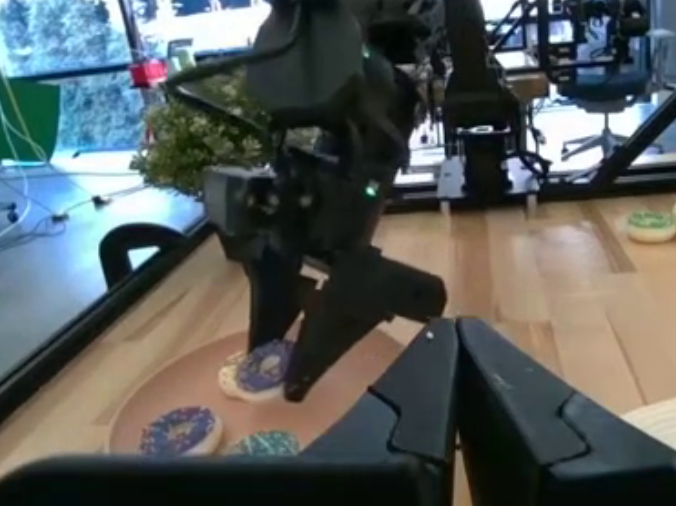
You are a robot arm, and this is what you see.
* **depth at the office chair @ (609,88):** 233.3 cm.
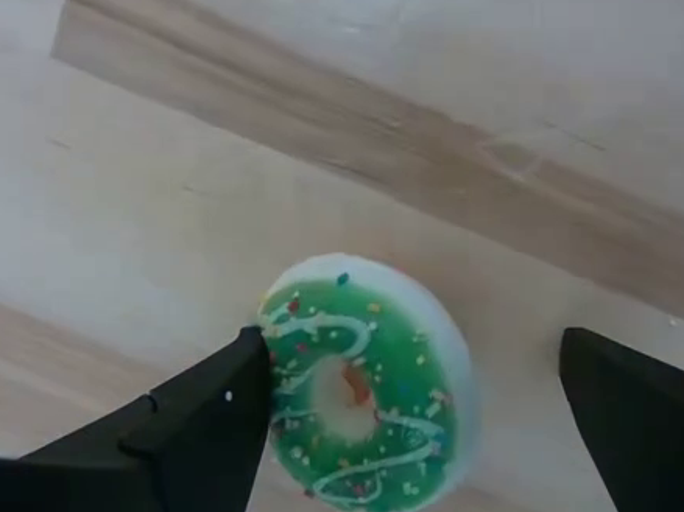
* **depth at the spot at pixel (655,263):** 9.0 cm.
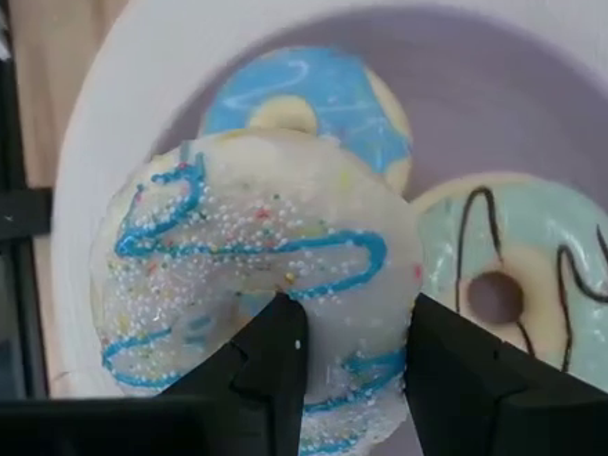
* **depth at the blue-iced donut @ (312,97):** 14.5 cm.
